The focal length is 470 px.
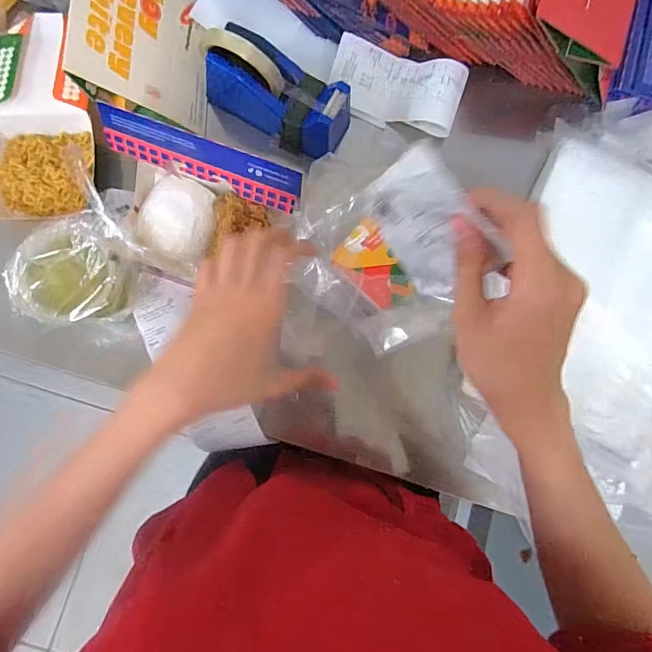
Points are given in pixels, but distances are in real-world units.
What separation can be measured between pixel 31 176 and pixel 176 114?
0.167 m

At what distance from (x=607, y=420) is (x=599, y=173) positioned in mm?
256

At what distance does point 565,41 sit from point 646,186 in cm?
17.4

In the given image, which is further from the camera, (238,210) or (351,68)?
(351,68)

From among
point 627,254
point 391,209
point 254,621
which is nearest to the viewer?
point 254,621

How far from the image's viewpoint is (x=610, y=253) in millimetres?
499

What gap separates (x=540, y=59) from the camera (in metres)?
0.515

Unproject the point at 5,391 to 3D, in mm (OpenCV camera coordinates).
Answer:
(-976, 187, 1394)

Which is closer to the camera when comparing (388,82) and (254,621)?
(254,621)

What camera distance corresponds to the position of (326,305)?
0.480 meters

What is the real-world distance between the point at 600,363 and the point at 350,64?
427mm

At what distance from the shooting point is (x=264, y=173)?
1.222 ft

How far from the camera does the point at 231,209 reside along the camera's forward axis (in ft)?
1.538

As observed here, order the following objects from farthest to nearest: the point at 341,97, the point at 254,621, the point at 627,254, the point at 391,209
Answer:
the point at 627,254, the point at 341,97, the point at 391,209, the point at 254,621

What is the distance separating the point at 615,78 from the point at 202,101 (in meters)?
0.480

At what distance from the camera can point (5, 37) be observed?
1.565ft

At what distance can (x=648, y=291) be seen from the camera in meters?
0.502

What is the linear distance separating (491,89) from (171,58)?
1.235 feet

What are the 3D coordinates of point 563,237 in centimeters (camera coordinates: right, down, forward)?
(25.4, -10.0, 51.1)

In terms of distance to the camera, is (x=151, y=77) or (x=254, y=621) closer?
(x=254, y=621)

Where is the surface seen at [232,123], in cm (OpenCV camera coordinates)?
(-11.3, -24.6, 53.5)

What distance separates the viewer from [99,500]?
30.1 cm

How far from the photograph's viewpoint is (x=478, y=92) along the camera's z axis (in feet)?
1.814
